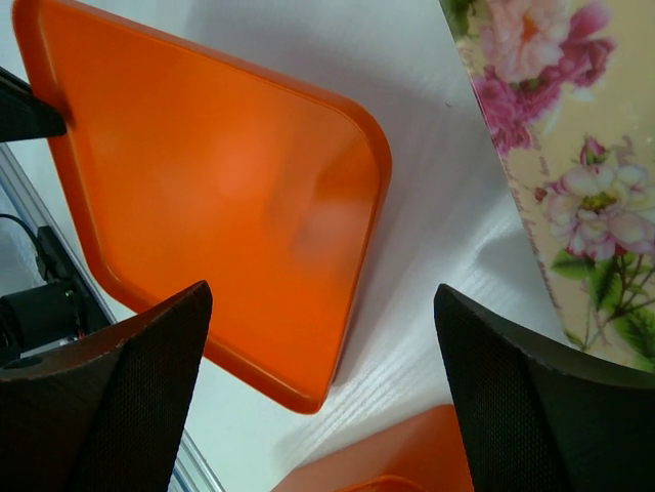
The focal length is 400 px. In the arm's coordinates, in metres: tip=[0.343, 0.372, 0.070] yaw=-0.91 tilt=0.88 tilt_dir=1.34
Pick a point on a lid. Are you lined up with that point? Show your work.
Lid: pixel (208, 166)
Going straight down, the gripper lands at: (364, 275)
Offset right in the picture ≈ -0.070 m
Offset up in the picture ≈ 0.045 m
Picture right, in the arm's axes = (cos(yaw), sin(yaw)) = (cos(-0.91), sin(-0.91)) = (0.614, -0.790)
Picture up, in the arm's axes = (-sin(yaw), cos(yaw)) = (0.790, 0.614)
Move = offset right * picture right + offset up * picture up = -0.070 * (0.614, -0.790) + 0.045 * (0.790, 0.614) = (-0.007, 0.083) m
Target = tip + move = (0.343, 0.372) + (-0.007, 0.083) = (0.336, 0.455) m
Distance to move = sqrt((-0.007)^2 + 0.083^2) = 0.083 m
Lined up (within 0.02 m)? 0.083 >= 0.02, so no
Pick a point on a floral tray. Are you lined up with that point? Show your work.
Floral tray: pixel (563, 72)
Going straight down, the gripper lands at: (364, 275)
Offset right in the picture ≈ 0.064 m
Offset up in the picture ≈ 0.078 m
Picture right, in the arm's axes = (cos(yaw), sin(yaw)) = (cos(-0.91), sin(-0.91)) = (0.614, -0.790)
Picture up, in the arm's axes = (-sin(yaw), cos(yaw)) = (0.790, 0.614)
Move = offset right * picture right + offset up * picture up = 0.064 * (0.614, -0.790) + 0.078 * (0.790, 0.614) = (0.101, -0.003) m
Target = tip + move = (0.343, 0.372) + (0.101, -0.003) = (0.444, 0.369) m
Distance to move = sqrt(0.101^2 + (-0.003)^2) = 0.101 m
Lined up (within 0.02 m)? 0.101 >= 0.02, so no
